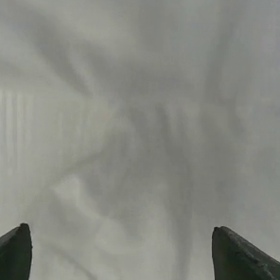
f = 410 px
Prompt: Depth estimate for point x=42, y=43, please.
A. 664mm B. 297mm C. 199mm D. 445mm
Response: C

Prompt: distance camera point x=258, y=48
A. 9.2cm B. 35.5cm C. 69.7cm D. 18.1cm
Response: D

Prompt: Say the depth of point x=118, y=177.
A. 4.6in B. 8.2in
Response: B

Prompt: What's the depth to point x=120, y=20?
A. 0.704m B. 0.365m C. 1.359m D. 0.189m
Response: D

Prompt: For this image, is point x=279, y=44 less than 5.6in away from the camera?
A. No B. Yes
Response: A

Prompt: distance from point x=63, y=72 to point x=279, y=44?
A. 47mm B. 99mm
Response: B

